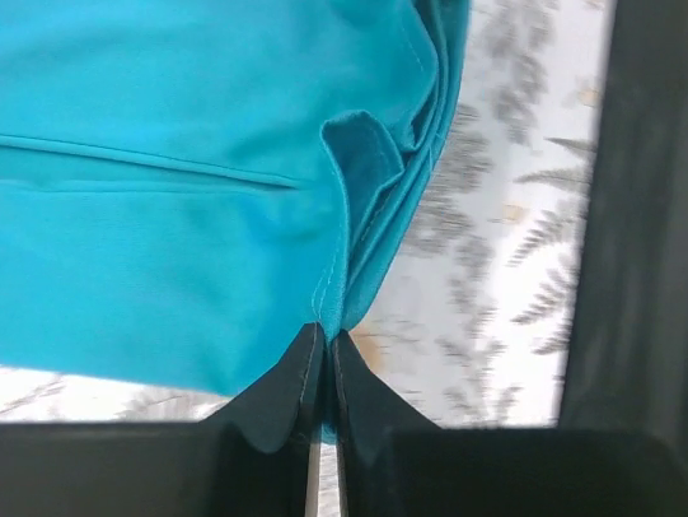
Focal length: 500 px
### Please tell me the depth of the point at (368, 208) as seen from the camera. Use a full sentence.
Along the camera's viewing axis, the point at (368, 208) is 156 mm out.

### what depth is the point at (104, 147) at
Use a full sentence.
The point at (104, 147) appears at a camera distance of 237 mm.

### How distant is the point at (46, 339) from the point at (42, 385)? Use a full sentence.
The distance from the point at (42, 385) to the point at (46, 339) is 24 mm.

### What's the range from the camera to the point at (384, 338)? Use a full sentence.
In camera coordinates, the point at (384, 338) has a depth of 252 mm.

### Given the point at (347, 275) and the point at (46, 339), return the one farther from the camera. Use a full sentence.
Depth comparison of the point at (347, 275) and the point at (46, 339): the farther is the point at (46, 339).

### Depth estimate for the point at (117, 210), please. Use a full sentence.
The point at (117, 210) appears at a camera distance of 237 mm.

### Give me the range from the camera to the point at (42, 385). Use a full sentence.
The image puts the point at (42, 385) at a depth of 239 mm.

